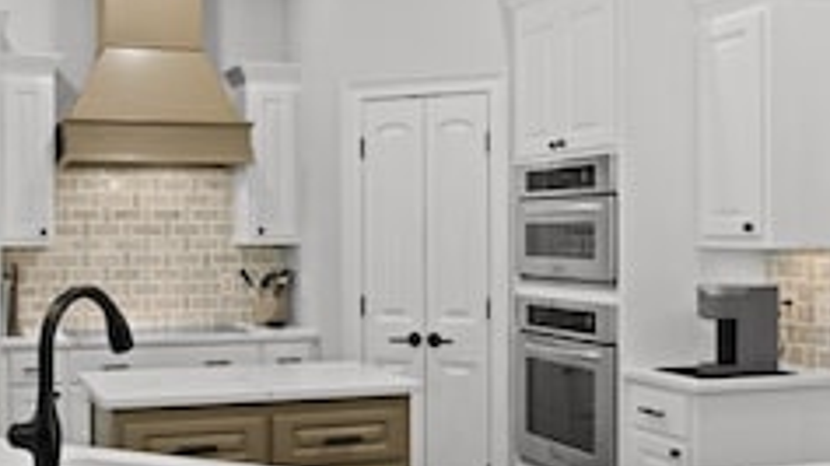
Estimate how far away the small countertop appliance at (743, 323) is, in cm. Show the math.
Opposite edges: (738, 283), (738, 375)
True span: about 32.8 cm
Span in the image = 375 - 283 = 92 px
Focal length: about 1200 px
Depth = focal length * true span / span in the image = 1200 * 32.8 / 92 = 427.8 cm
